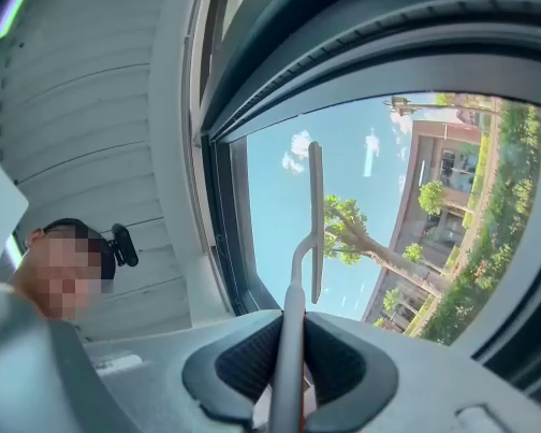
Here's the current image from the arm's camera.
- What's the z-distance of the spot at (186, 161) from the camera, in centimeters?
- 111.5 cm.
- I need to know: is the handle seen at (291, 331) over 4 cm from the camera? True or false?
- True.
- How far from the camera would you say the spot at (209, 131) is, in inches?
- 19.7 in.
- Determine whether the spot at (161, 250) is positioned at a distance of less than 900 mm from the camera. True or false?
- False.
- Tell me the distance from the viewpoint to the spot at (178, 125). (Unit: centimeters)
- 103.5 cm.
